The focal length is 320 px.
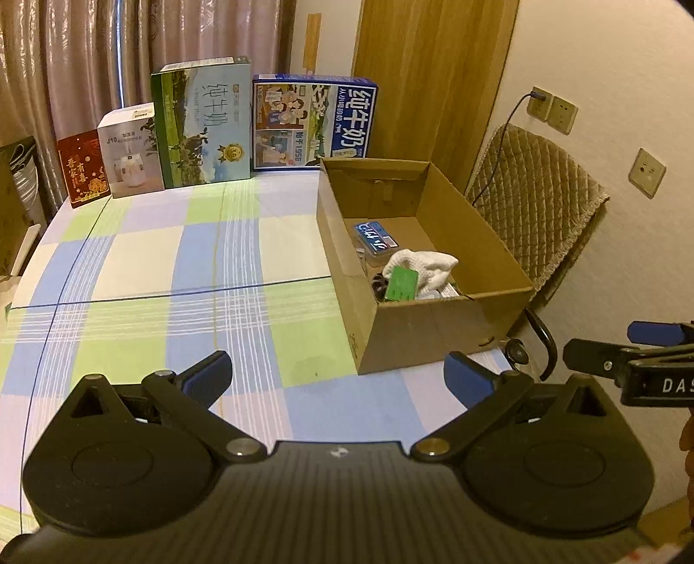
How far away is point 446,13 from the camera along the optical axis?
62.3 centimetres

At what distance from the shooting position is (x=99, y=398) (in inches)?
2.70

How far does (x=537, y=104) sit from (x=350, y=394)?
0.918 metres

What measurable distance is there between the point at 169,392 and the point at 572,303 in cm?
96.8

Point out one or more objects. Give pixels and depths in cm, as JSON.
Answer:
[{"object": "checked cloth", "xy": [182, 259], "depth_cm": 49.9}]

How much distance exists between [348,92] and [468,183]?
63.1cm

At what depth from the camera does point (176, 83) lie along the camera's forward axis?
1.608 ft

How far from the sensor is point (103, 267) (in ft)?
1.512

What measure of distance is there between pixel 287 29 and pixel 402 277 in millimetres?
1430

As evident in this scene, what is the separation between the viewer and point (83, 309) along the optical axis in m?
0.393

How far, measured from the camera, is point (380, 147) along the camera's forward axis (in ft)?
2.903

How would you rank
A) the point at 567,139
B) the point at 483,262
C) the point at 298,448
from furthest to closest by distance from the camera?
1. the point at 567,139
2. the point at 483,262
3. the point at 298,448

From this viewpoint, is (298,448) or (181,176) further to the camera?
(181,176)

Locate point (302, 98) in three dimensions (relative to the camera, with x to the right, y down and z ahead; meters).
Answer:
(-0.081, -0.390, 0.635)

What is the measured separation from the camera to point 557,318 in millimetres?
797

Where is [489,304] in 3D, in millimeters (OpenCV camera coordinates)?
(172, 33, 341)

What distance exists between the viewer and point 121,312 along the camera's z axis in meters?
0.405

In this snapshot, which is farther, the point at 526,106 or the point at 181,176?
the point at 526,106
